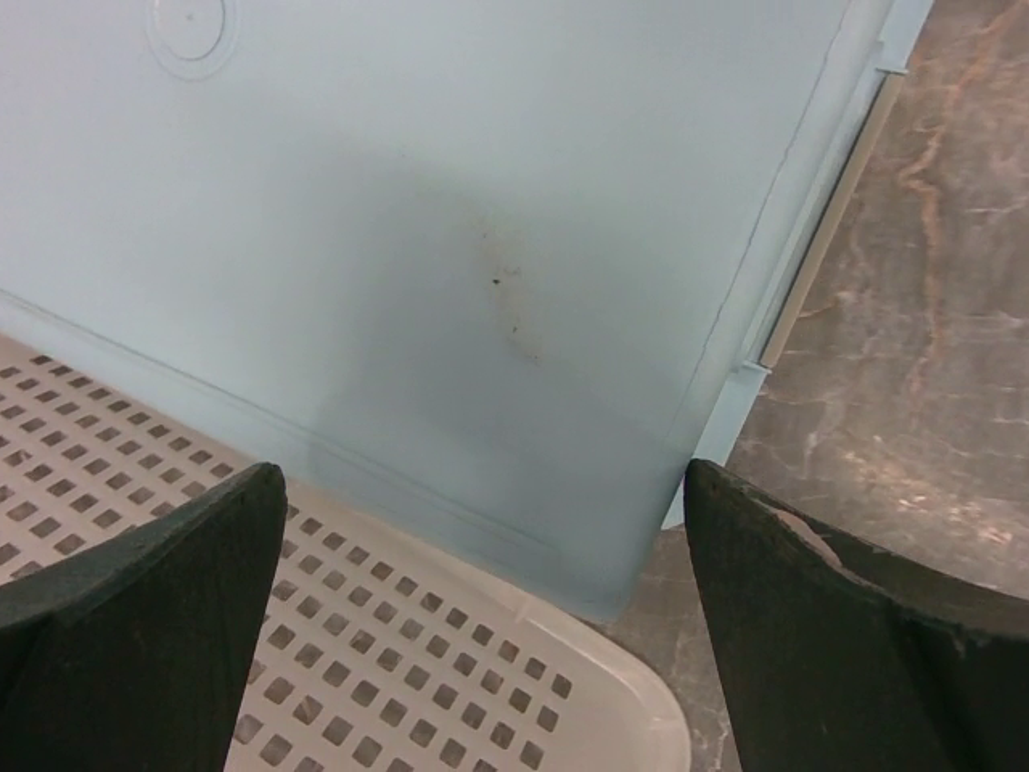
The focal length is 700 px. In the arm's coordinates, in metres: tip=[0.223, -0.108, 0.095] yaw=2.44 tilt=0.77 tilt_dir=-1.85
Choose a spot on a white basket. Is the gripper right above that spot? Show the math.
White basket: pixel (425, 671)
Going straight down, the gripper lands at: (480, 475)
Error right in the image ≈ -0.037 m
Error up in the image ≈ -0.083 m
Image right, in the arm's axes = (cos(yaw), sin(yaw)) = (cos(2.44), sin(2.44)) = (-0.764, 0.645)
Image up, in the arm's axes = (-sin(yaw), cos(yaw)) = (-0.645, -0.764)
Move = error right × image right + error up × image up = -0.037 × (-0.764, 0.645) + (-0.083) × (-0.645, -0.764) = (0.082, 0.040) m
Goal = tip + move = (0.223, -0.108) + (0.082, 0.040) = (0.305, -0.068) m
Length of the move = √(0.082² + 0.040²) = 0.091 m
Lined up (within 0.02 m)? 0.091 ≥ 0.02, so no
